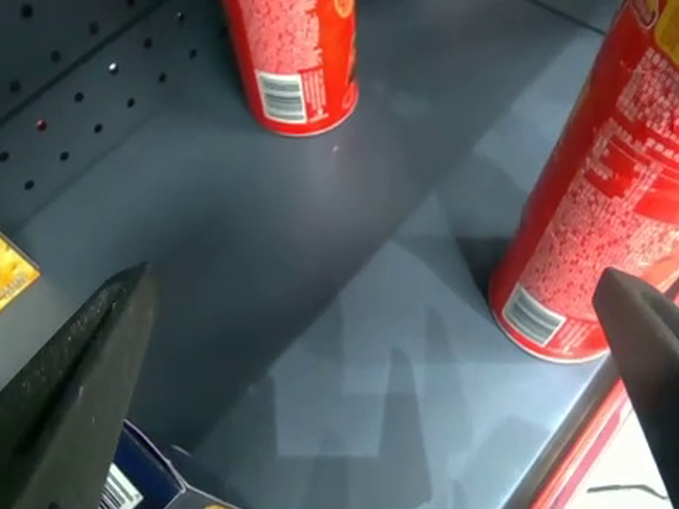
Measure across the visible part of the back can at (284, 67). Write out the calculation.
Actual size ≈ 6.3 cm
Edge pixels: (237, 69), (356, 66)
Size in pixels = sqrt((356 - 237)^2 + (69 - 66)^2) = 119 px
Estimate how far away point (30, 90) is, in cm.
27.5
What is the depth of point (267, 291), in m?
0.285
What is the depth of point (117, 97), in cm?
31.3
